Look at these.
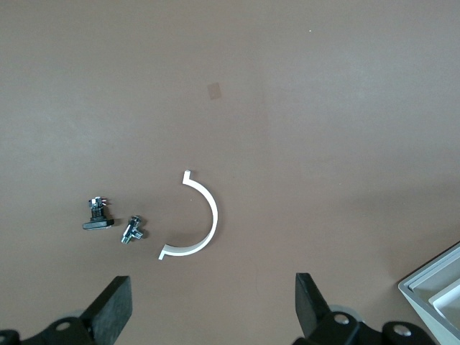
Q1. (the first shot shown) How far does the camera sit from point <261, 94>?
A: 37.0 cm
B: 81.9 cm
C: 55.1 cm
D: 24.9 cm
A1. C: 55.1 cm

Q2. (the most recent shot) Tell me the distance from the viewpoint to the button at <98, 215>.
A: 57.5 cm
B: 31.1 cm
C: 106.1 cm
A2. A: 57.5 cm

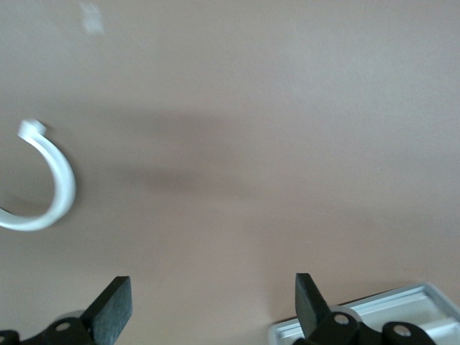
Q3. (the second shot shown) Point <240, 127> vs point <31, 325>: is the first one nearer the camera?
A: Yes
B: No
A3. A: Yes

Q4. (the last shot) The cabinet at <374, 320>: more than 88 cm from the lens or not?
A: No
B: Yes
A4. A: No

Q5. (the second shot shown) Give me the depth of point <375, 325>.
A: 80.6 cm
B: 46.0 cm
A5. B: 46.0 cm

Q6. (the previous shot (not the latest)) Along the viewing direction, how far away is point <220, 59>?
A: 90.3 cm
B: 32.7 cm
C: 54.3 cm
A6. C: 54.3 cm

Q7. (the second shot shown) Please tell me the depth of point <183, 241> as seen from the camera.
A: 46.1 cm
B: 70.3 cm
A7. A: 46.1 cm

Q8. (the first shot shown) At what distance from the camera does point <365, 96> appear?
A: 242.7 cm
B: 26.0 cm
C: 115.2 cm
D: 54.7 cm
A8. D: 54.7 cm

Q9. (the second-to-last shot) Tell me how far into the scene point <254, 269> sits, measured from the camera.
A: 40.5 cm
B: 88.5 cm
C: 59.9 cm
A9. C: 59.9 cm

